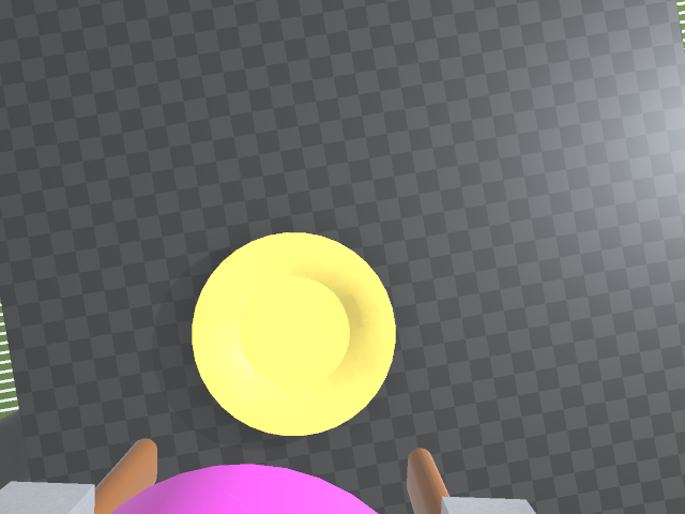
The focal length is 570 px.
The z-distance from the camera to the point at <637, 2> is 42.7 centimetres.
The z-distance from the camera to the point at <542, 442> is 42.2 centimetres.
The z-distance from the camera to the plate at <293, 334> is 40.9 centimetres.
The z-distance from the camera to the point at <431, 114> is 41.9 centimetres.
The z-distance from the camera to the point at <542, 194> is 42.3 centimetres.
